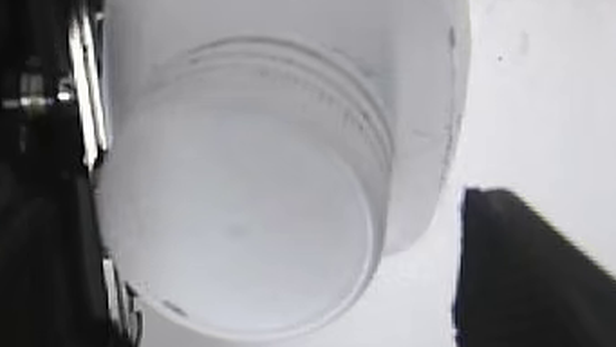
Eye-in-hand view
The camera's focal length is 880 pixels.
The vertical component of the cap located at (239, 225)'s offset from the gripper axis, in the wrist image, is 0.9 centimeters up.
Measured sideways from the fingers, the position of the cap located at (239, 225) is 0.3 centimeters to the left.
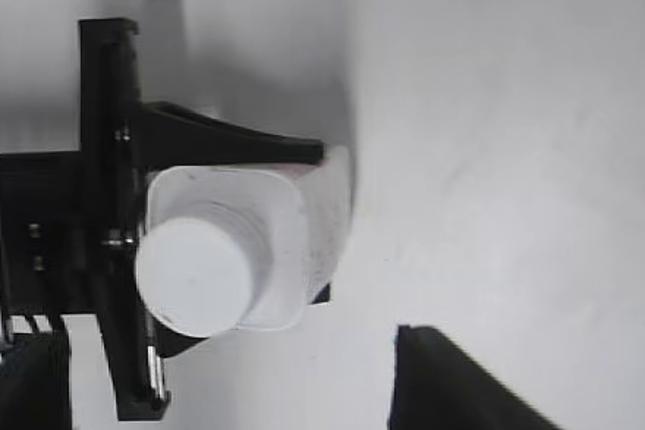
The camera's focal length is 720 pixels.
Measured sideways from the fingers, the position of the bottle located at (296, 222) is 2.3 centimeters to the right.
